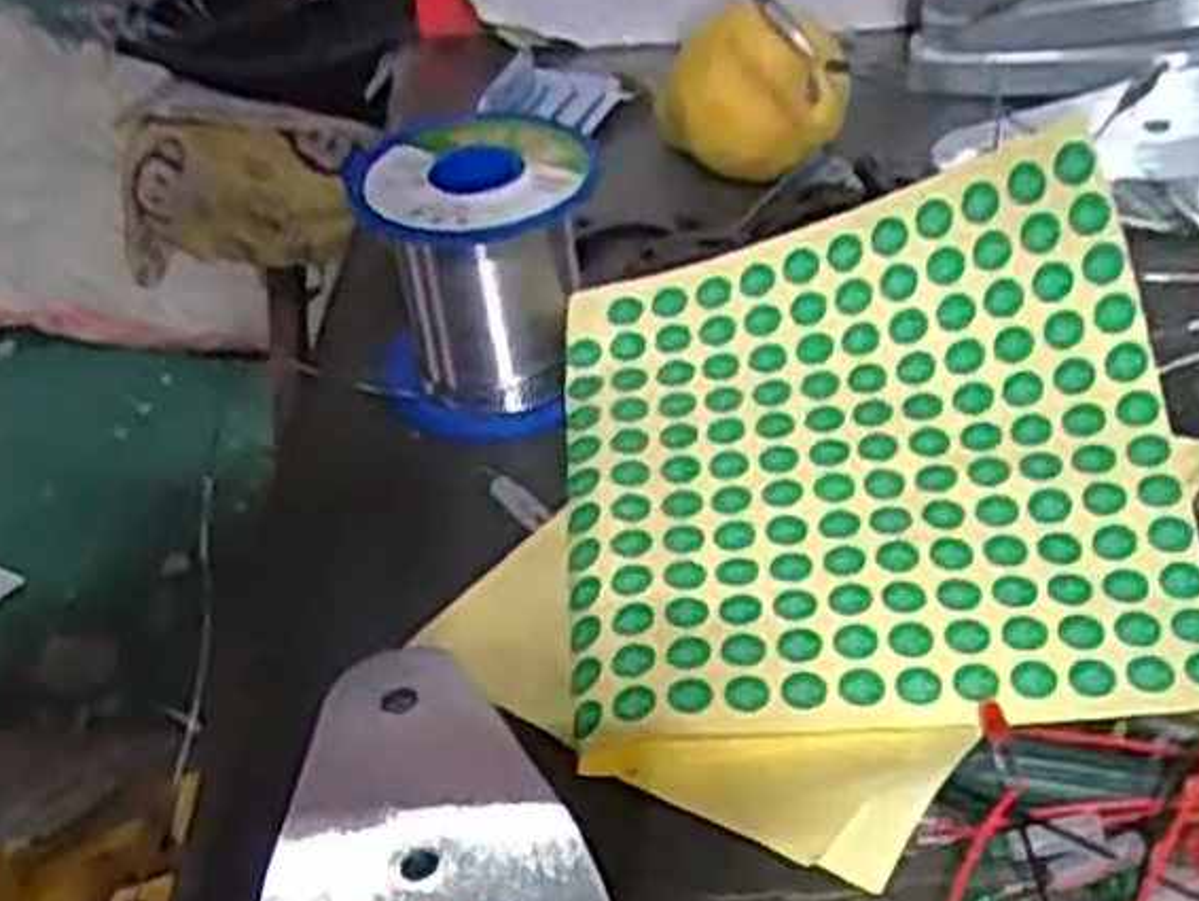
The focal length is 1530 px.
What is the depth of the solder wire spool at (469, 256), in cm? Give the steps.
Edges: (477, 114), (479, 435)
Real span ≈ 9.0 cm
Span in pixels = sqrt((479 - 477)^2 + (435 - 114)^2) = 321 px
Depth = focal length * real span / span in pixels = 1530 * 9.0 / 321 = 42.9 cm
